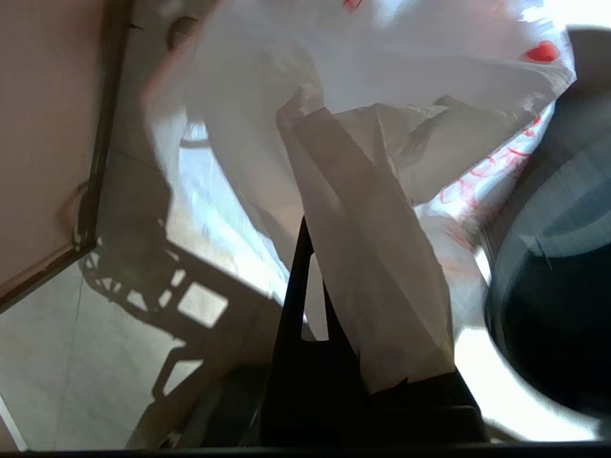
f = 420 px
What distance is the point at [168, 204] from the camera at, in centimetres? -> 62.7 centimetres
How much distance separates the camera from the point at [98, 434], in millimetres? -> 867 millimetres
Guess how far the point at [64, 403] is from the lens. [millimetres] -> 840 millimetres
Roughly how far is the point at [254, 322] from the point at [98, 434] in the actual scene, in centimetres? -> 49.3 centimetres
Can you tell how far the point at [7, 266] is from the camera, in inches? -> 19.7 inches
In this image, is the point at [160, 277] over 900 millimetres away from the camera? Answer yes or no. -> no
